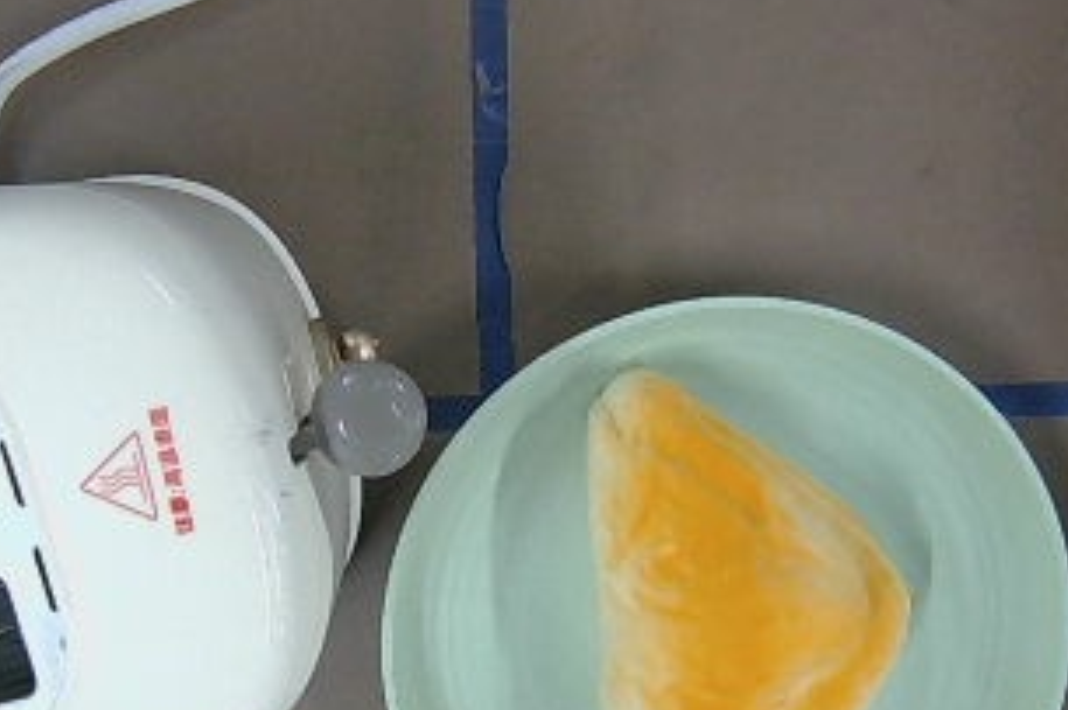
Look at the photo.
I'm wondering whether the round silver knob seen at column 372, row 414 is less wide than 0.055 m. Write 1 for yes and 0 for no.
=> 1
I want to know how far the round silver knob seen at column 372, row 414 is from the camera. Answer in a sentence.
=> The range from the camera to the round silver knob seen at column 372, row 414 is 0.329 m.
